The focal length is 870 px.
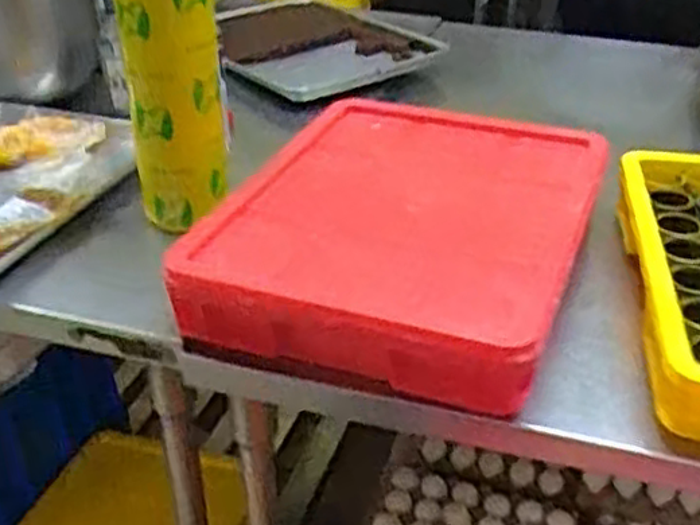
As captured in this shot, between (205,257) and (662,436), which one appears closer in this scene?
(662,436)

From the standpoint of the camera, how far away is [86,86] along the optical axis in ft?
4.813

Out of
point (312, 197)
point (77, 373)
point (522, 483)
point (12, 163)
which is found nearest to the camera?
point (312, 197)

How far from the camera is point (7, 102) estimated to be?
136.3 centimetres

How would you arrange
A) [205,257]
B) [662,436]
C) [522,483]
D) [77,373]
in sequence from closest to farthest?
1. [662,436]
2. [205,257]
3. [522,483]
4. [77,373]

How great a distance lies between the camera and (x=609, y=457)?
0.770 meters

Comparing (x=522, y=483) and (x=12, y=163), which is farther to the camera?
(x=522, y=483)

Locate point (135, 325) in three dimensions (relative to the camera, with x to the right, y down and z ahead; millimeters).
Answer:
(-222, 65, 902)

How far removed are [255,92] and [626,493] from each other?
898 mm

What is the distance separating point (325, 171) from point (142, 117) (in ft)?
0.732

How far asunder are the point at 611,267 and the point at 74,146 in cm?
74.8

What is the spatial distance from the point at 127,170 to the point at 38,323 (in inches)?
12.18

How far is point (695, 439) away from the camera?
2.439 feet

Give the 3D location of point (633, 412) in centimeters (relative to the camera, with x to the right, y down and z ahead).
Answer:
(26.8, 14.2, 80.8)

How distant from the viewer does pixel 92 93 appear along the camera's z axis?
1.462m

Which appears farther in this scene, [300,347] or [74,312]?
[74,312]

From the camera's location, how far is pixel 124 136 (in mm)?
1263

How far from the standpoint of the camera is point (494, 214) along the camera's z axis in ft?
3.163

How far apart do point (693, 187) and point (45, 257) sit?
0.775 metres

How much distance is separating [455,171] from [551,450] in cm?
39.3

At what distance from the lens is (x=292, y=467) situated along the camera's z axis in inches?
67.47

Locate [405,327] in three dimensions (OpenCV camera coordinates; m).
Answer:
(0.049, 0.057, 0.751)

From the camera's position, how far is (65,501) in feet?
5.150
